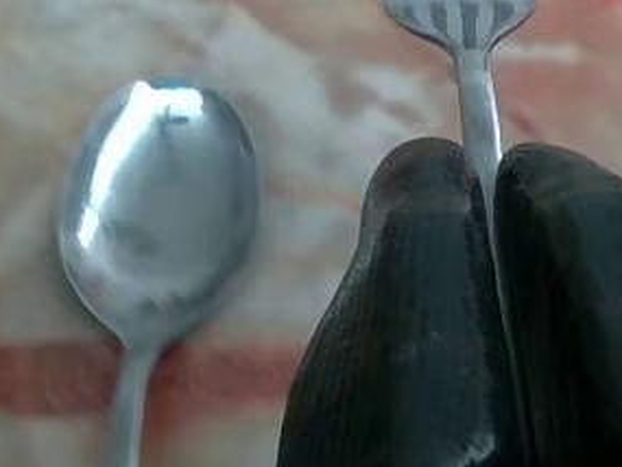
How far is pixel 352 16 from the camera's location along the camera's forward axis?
0.228 m

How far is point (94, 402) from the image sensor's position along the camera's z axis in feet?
0.535

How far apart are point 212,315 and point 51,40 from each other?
0.097 meters

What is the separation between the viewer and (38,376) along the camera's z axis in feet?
0.548

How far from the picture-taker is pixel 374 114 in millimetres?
205

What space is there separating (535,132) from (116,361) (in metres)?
0.103

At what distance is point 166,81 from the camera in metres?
0.215

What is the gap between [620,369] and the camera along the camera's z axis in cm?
6.2

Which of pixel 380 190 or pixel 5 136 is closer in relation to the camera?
pixel 380 190

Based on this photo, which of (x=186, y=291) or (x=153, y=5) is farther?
(x=153, y=5)

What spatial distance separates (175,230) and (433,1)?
7.4 centimetres

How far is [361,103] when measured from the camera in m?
0.207

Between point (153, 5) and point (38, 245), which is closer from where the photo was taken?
point (38, 245)

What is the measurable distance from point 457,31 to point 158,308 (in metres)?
0.079

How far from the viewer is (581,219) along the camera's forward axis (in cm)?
7.3

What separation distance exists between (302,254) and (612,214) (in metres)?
0.111

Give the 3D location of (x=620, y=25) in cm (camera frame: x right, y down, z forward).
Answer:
(8.3, -5.5, 22.3)

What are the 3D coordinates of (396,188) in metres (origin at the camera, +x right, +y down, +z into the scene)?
(0.008, -0.004, 0.084)

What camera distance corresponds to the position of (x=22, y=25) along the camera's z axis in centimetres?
23.0

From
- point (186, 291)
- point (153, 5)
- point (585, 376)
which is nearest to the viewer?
point (585, 376)

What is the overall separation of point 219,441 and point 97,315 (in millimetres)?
33

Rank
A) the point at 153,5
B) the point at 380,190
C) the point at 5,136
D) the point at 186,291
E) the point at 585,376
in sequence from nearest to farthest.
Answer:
the point at 585,376
the point at 380,190
the point at 186,291
the point at 5,136
the point at 153,5

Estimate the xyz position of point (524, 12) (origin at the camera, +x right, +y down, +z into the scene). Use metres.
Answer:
(0.031, -0.032, 0.121)
